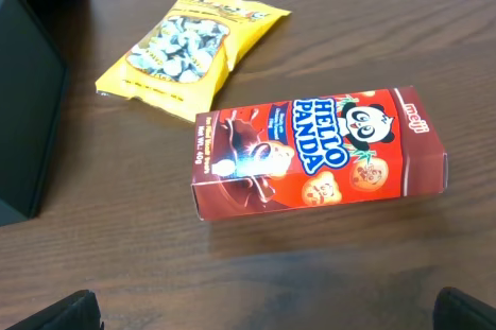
[INFO] the Hello Panda box real-world length: 0.137 m.
[INFO] the yellow packet depth value: 0.279 m.
